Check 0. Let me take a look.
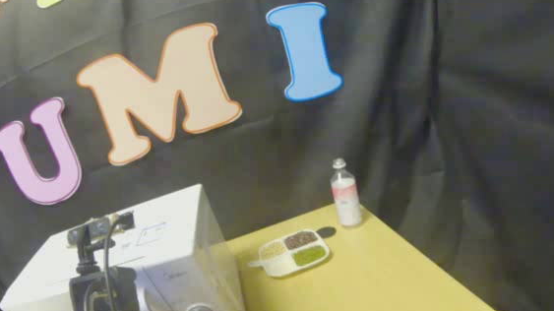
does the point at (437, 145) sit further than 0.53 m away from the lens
yes

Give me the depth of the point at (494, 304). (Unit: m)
0.758 m

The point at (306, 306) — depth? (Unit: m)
0.524 m

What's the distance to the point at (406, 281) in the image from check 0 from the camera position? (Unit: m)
0.507 m

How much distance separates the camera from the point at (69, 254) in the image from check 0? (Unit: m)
0.489 m

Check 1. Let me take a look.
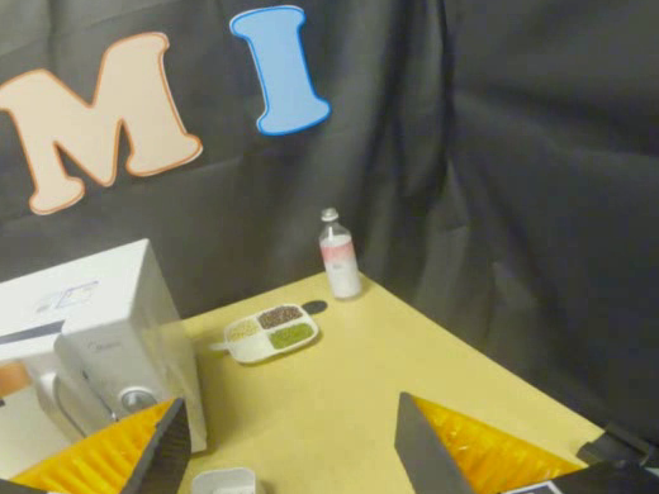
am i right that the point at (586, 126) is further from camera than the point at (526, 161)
no

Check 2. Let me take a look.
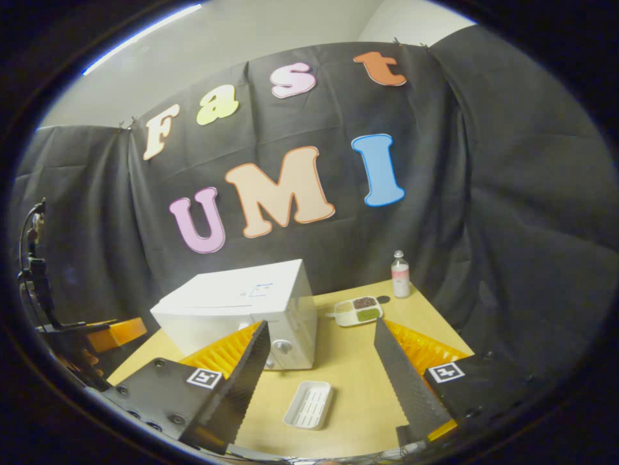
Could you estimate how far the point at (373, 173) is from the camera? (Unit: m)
0.719 m

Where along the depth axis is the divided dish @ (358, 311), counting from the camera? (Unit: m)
0.629 m

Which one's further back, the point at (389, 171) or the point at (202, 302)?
the point at (389, 171)

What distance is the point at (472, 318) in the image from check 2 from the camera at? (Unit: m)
0.689 m

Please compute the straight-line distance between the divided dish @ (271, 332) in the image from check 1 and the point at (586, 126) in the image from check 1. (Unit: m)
0.729 m

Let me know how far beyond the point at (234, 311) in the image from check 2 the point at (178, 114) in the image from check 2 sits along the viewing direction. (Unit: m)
0.333 m

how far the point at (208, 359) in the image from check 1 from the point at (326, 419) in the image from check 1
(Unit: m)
0.277 m

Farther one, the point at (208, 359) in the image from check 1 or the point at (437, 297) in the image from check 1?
the point at (437, 297) in the image from check 1

